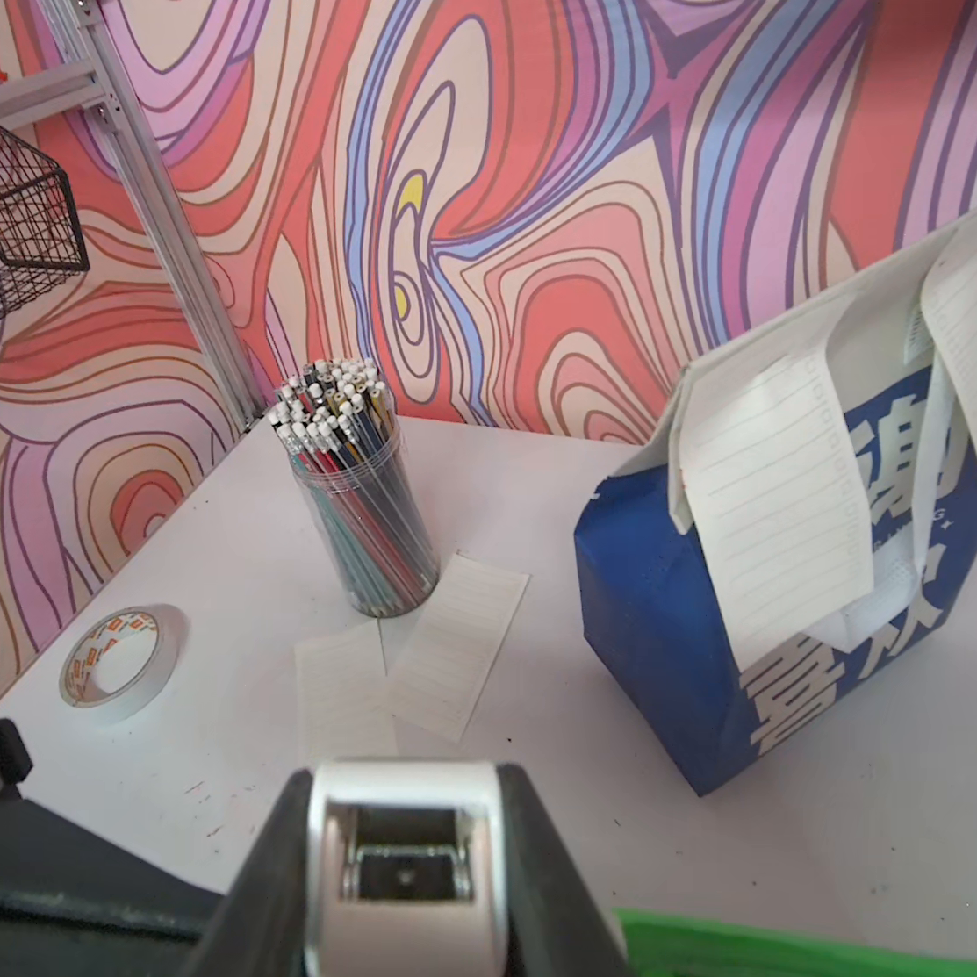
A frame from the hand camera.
- In terms of depth, which comes first from the camera: the table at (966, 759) or the white plastic stapler?
A) the white plastic stapler
B) the table
- A)
- What length does the pencil cup have?
A) 8.0 inches
B) 5.4 inches
C) 17.2 inches
D) 11.7 inches
- A)
- Give your best guess for how wide the pencil cup is.
A) 1.6 inches
B) 2.8 inches
C) 5.1 inches
- B)
- Checking: how far is the pencil cup from my camera right now?
A) 16.8 inches
B) 5.7 inches
C) 9.8 inches
- A)
